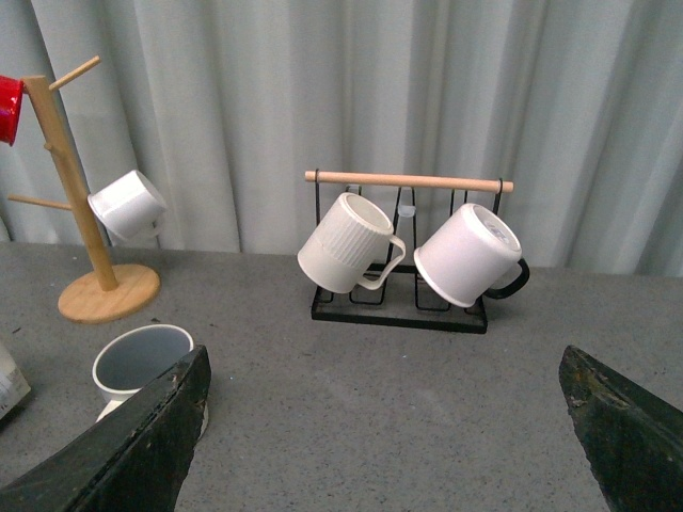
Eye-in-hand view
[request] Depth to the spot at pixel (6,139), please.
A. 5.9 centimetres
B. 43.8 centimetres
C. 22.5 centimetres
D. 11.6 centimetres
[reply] B
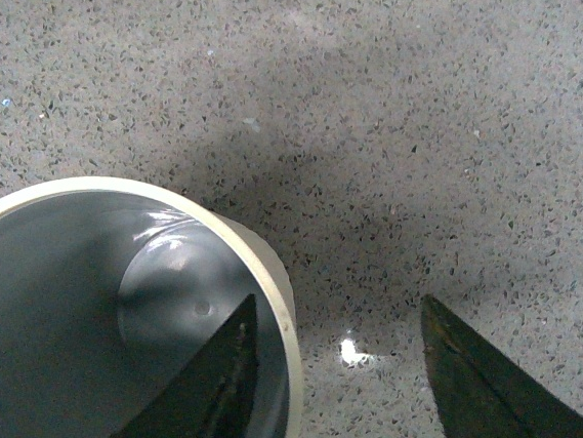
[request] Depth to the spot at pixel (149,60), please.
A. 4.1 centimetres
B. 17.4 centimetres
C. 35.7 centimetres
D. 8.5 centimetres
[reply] B
